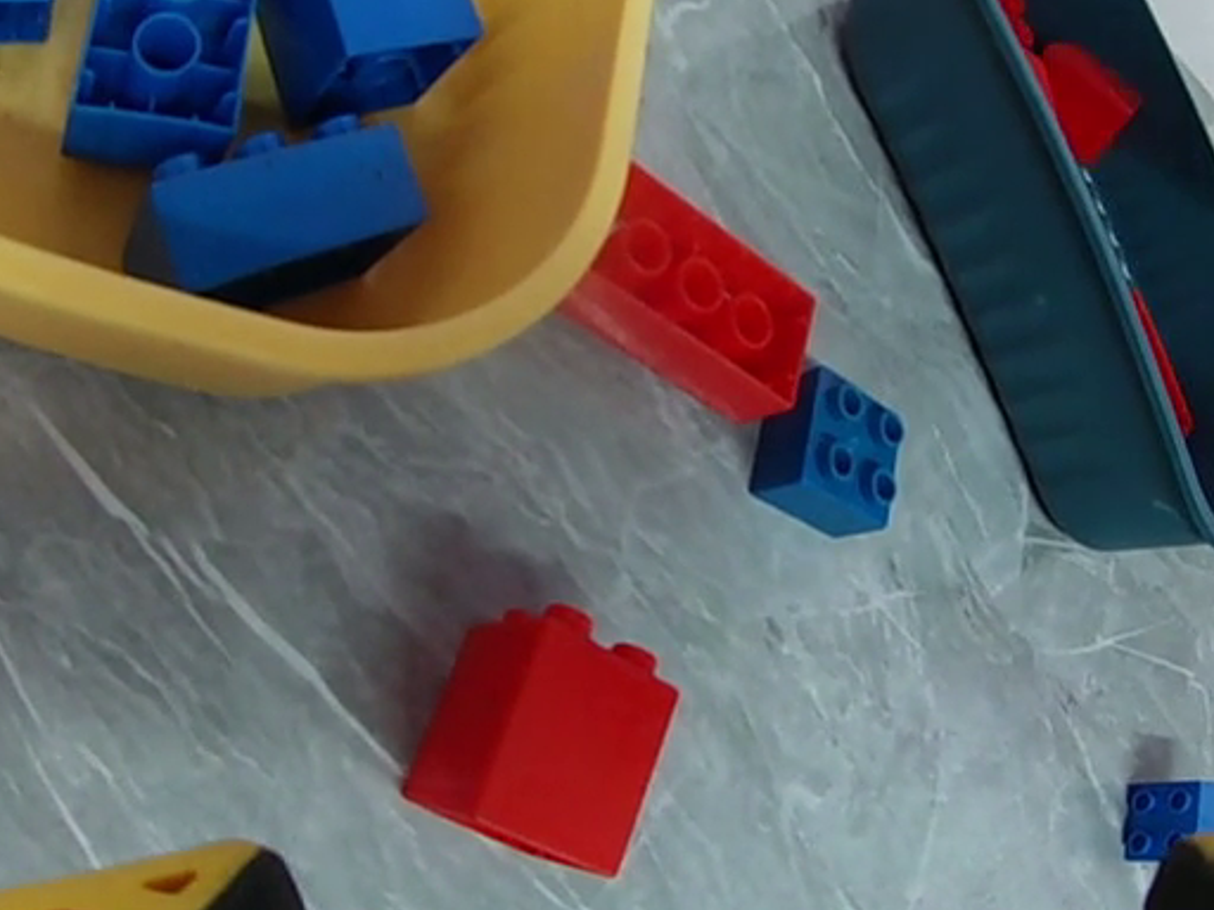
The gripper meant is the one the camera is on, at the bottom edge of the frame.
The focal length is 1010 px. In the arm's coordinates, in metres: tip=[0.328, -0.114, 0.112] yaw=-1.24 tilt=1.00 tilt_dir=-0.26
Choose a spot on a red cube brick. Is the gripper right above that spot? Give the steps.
Red cube brick: at (541, 740)
Where the gripper would land: (365, 804)
Gap right in the image ≈ 0.021 m
Gap up in the image ≈ 0.014 m
Image right, in the arm's axes = (cos(yaw), sin(yaw)) = (cos(-1.24), sin(-1.24)) = (0.325, -0.946)
Image up, in the arm's axes = (-sin(yaw), cos(yaw)) = (0.946, 0.325)
Move = gap right × image right + gap up × image up = 0.021 × (0.325, -0.946) + 0.014 × (0.946, 0.325) = (0.020, -0.015) m
Target = tip + move = (0.328, -0.114) + (0.020, -0.015) = (0.348, -0.129) m
Distance to move = √(0.020² + (-0.015)²) = 0.025 m
Lined up (within 0.02 m)? 0.025 ≥ 0.02, so no
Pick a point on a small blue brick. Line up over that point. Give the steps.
Small blue brick: at (831, 451)
Where the gripper would land: (365, 804)
Gap right in the image ≈ 0.101 m
Gap up in the image ≈ 0.082 m
Image right, in the arm's axes = (cos(yaw), sin(yaw)) = (cos(-1.24), sin(-1.24)) = (0.325, -0.946)
Image up, in the arm's axes = (-sin(yaw), cos(yaw)) = (0.946, 0.325)
Move = gap right × image right + gap up × image up = 0.101 × (0.325, -0.946) + 0.082 × (0.946, 0.325) = (0.110, -0.069) m
Target = tip + move = (0.328, -0.114) + (0.110, -0.069) = (0.438, -0.183) m
Distance to move = √(0.110² + (-0.069)²) = 0.130 m
Lined up before the move (within 0.02 m)? 0.130 ≥ 0.02, so no
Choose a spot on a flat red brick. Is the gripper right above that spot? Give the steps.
Flat red brick: at (693, 297)
Where the gripper would land: (365, 804)
Gap right in the image ≈ 0.064 m
Gap up in the image ≈ 0.111 m
Image right, in the arm's axes = (cos(yaw), sin(yaw)) = (cos(-1.24), sin(-1.24)) = (0.325, -0.946)
Image up, in the arm's axes = (-sin(yaw), cos(yaw)) = (0.946, 0.325)
Move = gap right × image right + gap up × image up = 0.064 × (0.325, -0.946) + 0.111 × (0.946, 0.325) = (0.126, -0.024) m
Target = tip + move = (0.328, -0.114) + (0.126, -0.024) = (0.454, -0.138) m
Distance to move = √(0.126² + (-0.024)²) = 0.128 m
Lined up (within 0.02 m)? 0.128 ≥ 0.02, so no
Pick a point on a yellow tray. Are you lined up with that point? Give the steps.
Yellow tray: at (570, 34)
Where the gripper would land: (365, 804)
Gap right in the image ≈ 0.006 m
Gap up in the image ≈ 0.138 m
Image right, in the arm's axes = (cos(yaw), sin(yaw)) = (cos(-1.24), sin(-1.24)) = (0.325, -0.946)
Image up, in the arm's axes = (-sin(yaw), cos(yaw)) = (0.946, 0.325)
Move = gap right × image right + gap up × image up = 0.006 × (0.325, -0.946) + 0.138 × (0.946, 0.325) = (0.132, 0.039) m
Target = tip + move = (0.328, -0.114) + (0.132, 0.039) = (0.460, -0.075) m
Distance to move = √(0.132² + 0.039²) = 0.138 m
Lined up (within 0.02 m)? 0.138 ≥ 0.02, so no
